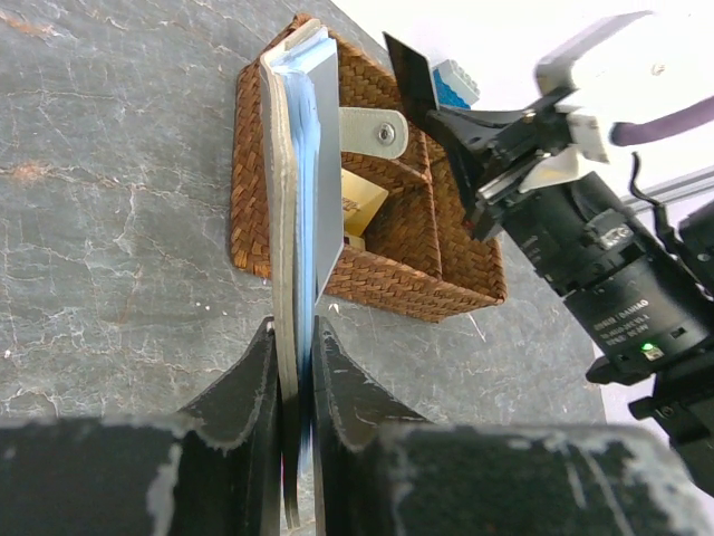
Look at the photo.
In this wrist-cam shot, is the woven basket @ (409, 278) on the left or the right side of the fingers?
Right, that's it.
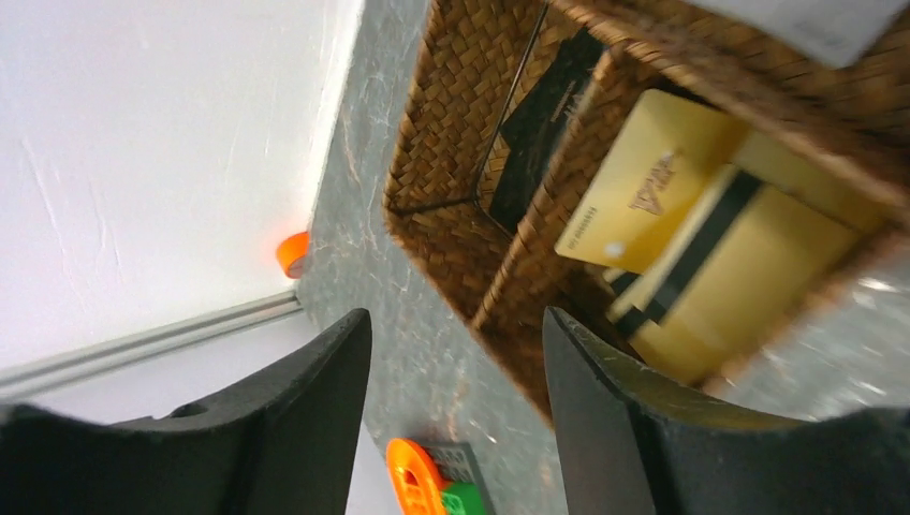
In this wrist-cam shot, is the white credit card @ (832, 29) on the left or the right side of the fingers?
Right, that's it.
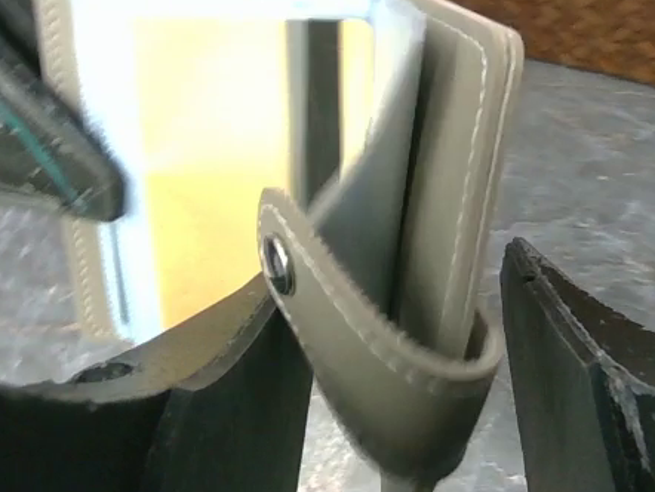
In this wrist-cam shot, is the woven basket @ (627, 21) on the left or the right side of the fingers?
Right, that's it.
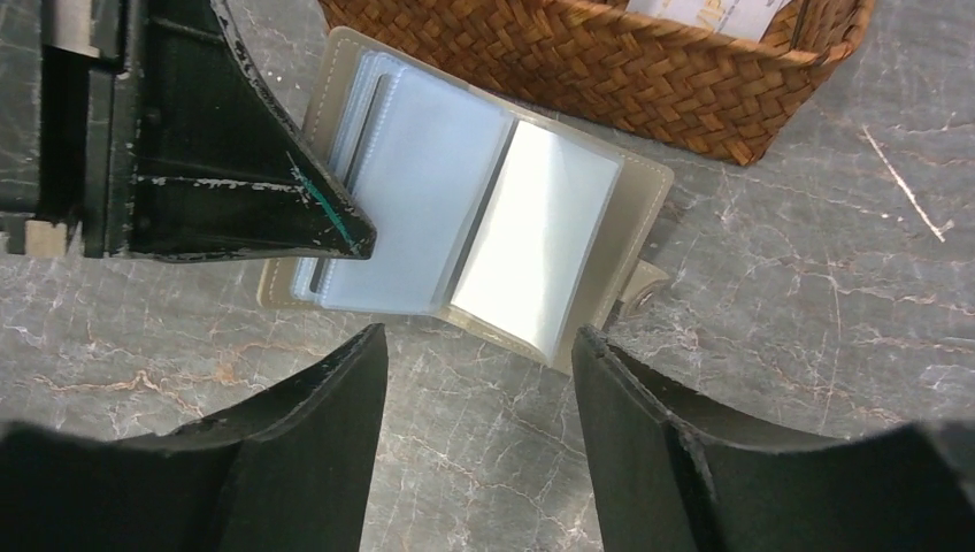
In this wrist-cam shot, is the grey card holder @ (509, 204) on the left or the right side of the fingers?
Right, that's it.
